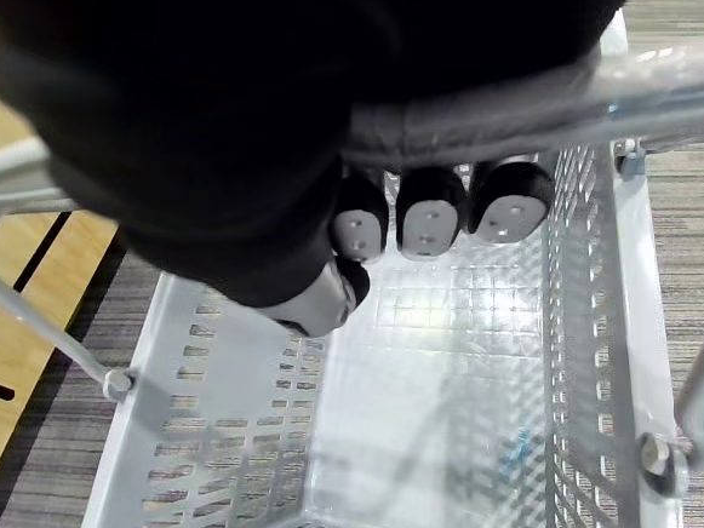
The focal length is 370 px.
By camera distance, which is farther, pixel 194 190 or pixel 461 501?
pixel 461 501

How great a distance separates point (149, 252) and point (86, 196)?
0.013 meters

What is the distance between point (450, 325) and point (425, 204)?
0.936 feet

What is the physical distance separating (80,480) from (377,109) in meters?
0.834

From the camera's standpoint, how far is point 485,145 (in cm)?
6.2

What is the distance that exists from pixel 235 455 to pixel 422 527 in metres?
0.169

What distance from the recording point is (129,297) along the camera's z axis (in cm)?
81.5

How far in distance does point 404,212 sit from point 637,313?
0.107 meters

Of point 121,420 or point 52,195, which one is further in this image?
point 121,420

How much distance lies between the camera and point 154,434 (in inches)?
7.73

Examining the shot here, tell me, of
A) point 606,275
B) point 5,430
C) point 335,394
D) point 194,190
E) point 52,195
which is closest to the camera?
point 194,190

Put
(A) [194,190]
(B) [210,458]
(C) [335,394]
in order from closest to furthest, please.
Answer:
1. (A) [194,190]
2. (B) [210,458]
3. (C) [335,394]

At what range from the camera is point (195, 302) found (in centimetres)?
22.0

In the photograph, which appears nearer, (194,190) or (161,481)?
(194,190)

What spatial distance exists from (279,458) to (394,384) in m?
0.116

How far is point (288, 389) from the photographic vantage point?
29.7cm

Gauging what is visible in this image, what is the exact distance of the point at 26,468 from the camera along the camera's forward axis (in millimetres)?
635

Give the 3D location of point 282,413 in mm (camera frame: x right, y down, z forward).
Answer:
(-55, 120, 291)

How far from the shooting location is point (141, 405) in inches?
7.47

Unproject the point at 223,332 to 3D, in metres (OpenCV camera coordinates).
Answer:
(-0.084, 0.045, 0.239)

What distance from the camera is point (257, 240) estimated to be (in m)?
0.065

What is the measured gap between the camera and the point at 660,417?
12.0cm

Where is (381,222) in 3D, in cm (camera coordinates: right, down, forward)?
(0.7, -1.1, 9.3)
